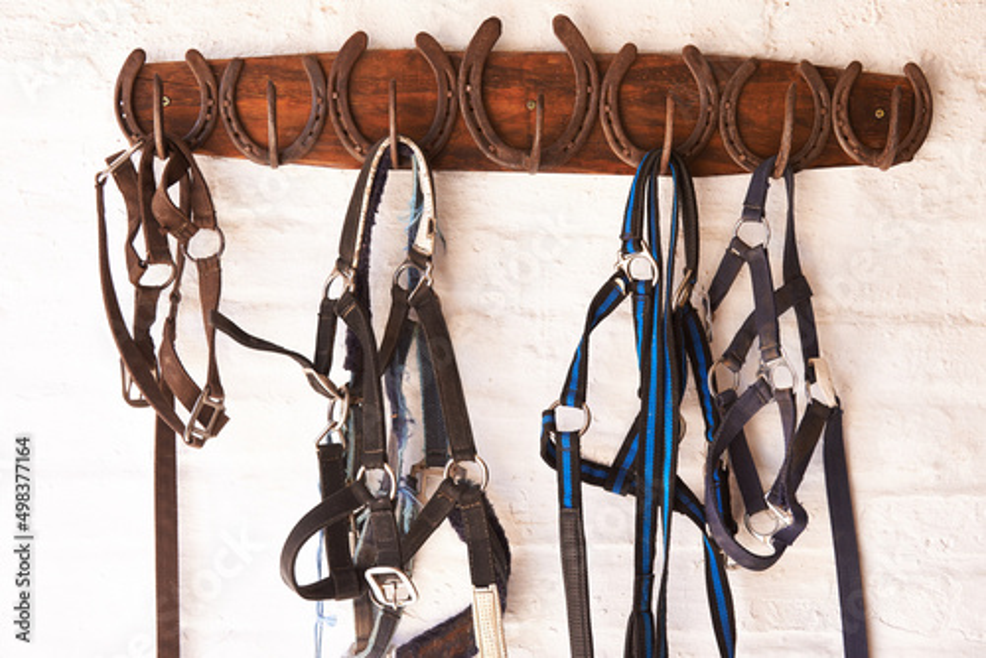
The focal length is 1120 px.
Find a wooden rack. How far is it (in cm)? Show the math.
Location: (529, 105)
Opposite edges: (115, 99), (931, 111)
Size in pixels = √((931 - 115)² + (111 - 99)²) = 816 px
Real size ≈ 82.4 cm
Distance = focal length × real size / size in pixels = 1120 × 82.4 / 816 = 113.1 cm
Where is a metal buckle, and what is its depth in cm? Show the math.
Location: (204, 428)
Opposite edges: (194, 446), (208, 387)
Size in pixels = √((208 - 194)² + (446 - 387)²) = 61 px
Real size ≈ 6.1 cm
Distance = focal length × real size / size in pixels = 1120 × 6.1 / 61 = 112.0 cm
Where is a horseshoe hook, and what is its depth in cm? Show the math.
Location: (537, 148)
Opposite edges: (460, 79), (594, 119)
Size in pixels = √((594 - 460)² + (119 - 79)²) = 140 px
Real size ≈ 14.0 cm
Distance = focal length × real size / size in pixels = 1120 × 14.0 / 140 = 112.0 cm
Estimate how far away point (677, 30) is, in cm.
115.6
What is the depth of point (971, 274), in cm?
119.7
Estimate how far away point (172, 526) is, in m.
1.169
